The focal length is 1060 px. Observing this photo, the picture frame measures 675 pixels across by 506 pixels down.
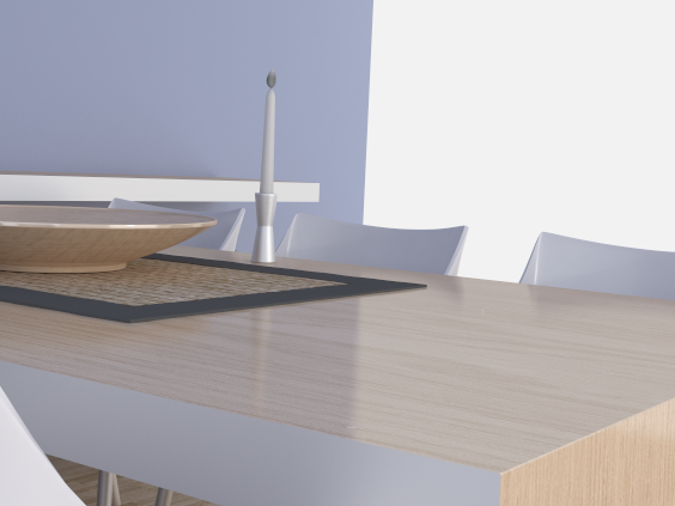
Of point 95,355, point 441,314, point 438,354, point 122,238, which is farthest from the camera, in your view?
point 122,238

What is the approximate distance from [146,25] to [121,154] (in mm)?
429

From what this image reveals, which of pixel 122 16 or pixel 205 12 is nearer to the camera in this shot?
pixel 122 16

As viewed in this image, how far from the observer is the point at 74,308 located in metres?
1.22

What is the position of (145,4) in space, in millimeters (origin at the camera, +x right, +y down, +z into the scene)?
(-618, -803, 3429)

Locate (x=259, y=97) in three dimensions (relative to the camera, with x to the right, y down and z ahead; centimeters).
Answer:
(-29, -57, 389)

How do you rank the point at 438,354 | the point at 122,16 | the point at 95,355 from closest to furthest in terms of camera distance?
the point at 95,355
the point at 438,354
the point at 122,16

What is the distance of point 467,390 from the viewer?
0.86m

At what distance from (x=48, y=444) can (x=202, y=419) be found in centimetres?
18

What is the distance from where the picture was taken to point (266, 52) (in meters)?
3.90

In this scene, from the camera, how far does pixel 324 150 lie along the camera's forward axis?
4.23m

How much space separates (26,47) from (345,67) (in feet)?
4.97

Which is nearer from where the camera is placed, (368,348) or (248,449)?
(248,449)

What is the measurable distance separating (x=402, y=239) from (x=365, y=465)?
154 cm

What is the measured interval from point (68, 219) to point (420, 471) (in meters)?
1.33

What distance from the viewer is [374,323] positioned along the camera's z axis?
122 centimetres

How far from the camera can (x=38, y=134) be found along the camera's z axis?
10.4ft

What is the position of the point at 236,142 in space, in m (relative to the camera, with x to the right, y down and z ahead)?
(-0.36, -0.40, 3.82)

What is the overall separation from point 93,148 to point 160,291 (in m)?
2.01

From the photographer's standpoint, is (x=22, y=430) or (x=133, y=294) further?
(x=133, y=294)

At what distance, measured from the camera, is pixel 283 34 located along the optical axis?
3970 millimetres

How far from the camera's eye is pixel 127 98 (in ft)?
11.2

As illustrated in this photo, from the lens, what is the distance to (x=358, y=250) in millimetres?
2277
